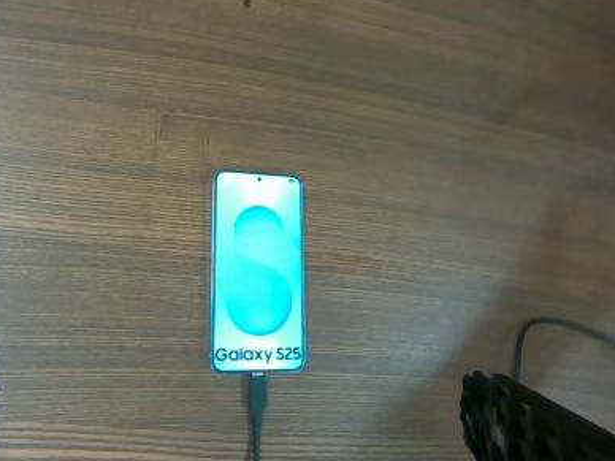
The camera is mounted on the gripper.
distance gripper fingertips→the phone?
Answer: approx. 28.4 centimetres
